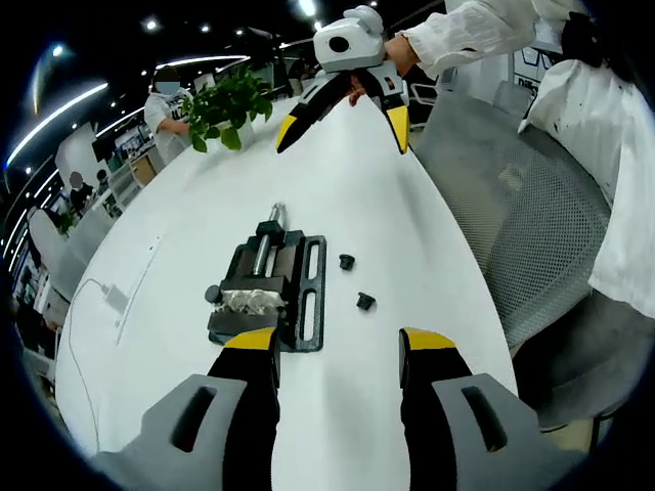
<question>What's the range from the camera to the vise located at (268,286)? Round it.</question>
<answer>Approximately 20 centimetres</answer>
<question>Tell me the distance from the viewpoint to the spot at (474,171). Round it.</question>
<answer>Approximately 27 centimetres</answer>
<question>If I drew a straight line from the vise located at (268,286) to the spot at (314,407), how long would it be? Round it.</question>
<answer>Approximately 12 centimetres</answer>
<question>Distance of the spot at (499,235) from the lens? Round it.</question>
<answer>Approximately 22 centimetres</answer>
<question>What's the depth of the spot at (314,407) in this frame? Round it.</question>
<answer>Approximately 15 centimetres</answer>
